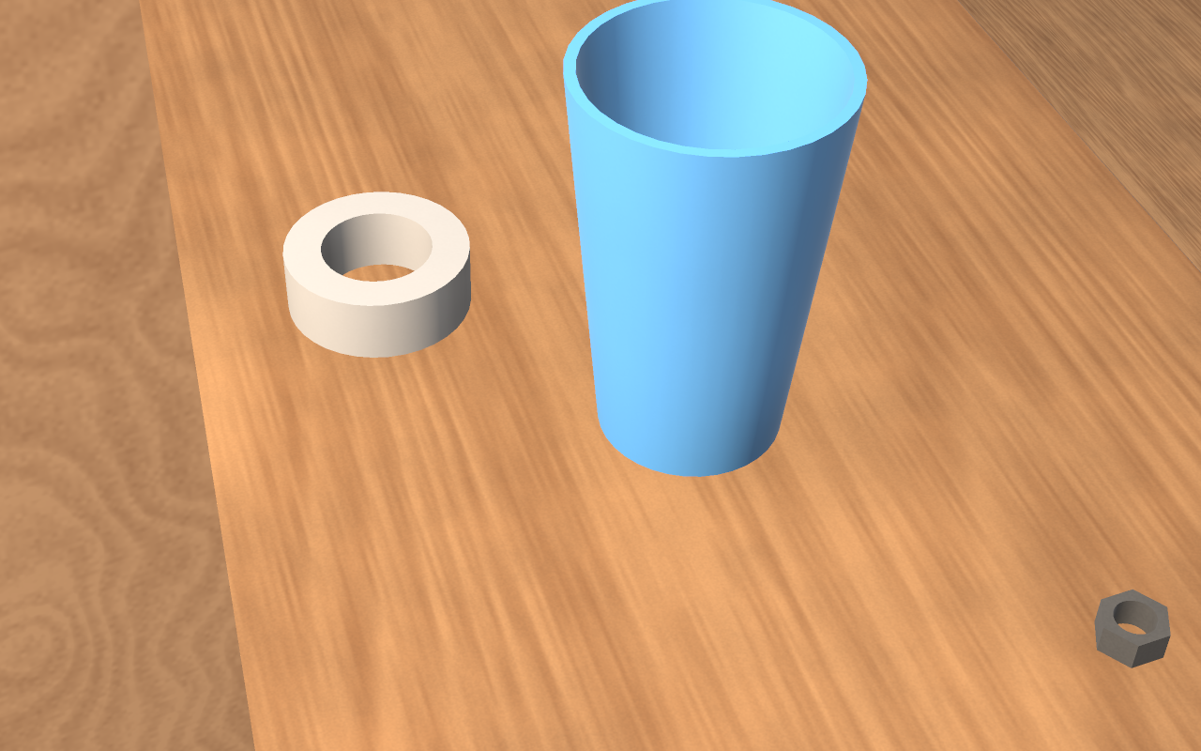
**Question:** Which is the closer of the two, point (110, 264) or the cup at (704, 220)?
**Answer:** point (110, 264)

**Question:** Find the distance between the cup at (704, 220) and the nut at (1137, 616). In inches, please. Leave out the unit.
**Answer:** 5.8

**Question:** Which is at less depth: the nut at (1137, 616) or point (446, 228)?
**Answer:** nut at (1137, 616)

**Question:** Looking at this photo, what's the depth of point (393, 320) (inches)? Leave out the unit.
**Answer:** 21.0

